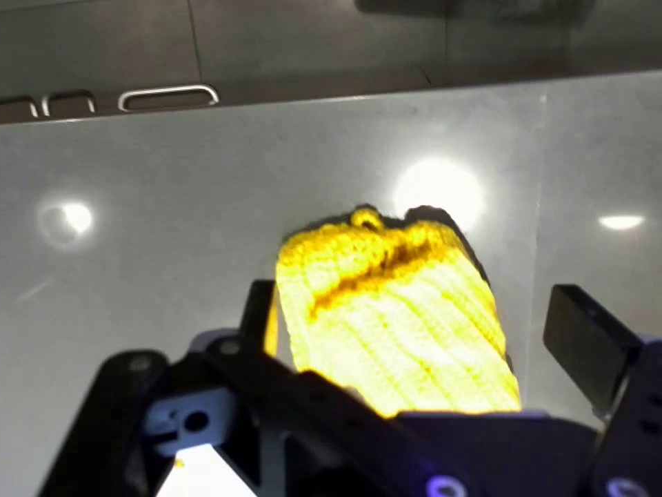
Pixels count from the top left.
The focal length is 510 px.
> What depth does the camera see the spot at (272, 28) at?
1194mm
> Give the depth of the spot at (212, 72) relative to the camera.
1261mm
> distance camera the spot at (625, 259)
365mm
